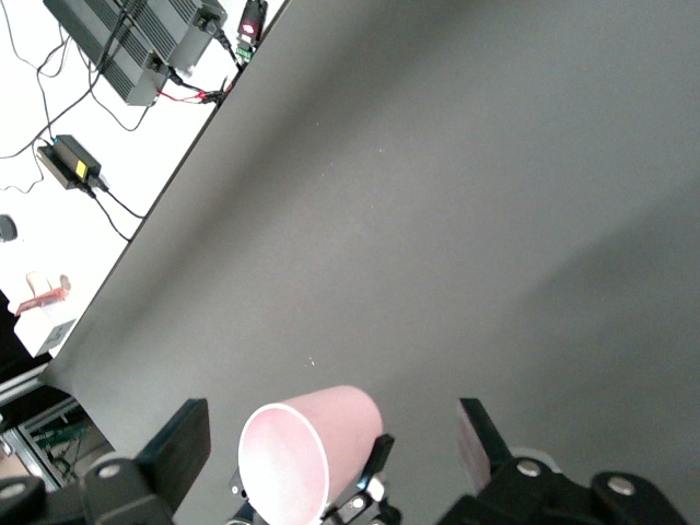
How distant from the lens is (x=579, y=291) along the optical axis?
544 millimetres

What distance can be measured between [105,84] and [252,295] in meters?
0.49

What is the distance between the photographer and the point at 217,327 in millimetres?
842

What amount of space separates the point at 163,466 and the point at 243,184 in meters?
0.64

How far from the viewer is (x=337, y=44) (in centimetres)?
58.5

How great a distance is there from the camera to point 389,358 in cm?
69.1

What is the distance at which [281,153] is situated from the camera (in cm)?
66.9

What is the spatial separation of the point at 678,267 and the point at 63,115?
1.09m

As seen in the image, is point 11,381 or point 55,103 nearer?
point 55,103

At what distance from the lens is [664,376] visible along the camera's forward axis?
0.53 m

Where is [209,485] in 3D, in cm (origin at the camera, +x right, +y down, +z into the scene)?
(-34.4, 53.0, 100.7)

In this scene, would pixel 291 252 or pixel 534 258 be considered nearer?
pixel 534 258

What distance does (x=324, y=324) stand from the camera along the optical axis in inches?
28.68

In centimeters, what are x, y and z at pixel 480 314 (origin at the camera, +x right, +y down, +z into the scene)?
(18.4, 7.2, 60.8)

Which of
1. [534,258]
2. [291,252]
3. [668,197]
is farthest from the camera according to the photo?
[291,252]

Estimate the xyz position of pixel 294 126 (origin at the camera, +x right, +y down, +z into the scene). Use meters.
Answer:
(-0.089, -0.211, 0.647)

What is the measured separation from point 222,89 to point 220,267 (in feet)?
1.02

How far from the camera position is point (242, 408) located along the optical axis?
880mm

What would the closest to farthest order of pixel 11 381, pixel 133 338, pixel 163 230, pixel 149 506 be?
pixel 149 506
pixel 163 230
pixel 133 338
pixel 11 381

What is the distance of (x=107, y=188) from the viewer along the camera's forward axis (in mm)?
873

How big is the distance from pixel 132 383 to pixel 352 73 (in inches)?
34.83

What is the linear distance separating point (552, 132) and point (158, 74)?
647mm

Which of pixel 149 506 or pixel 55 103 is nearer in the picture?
pixel 149 506
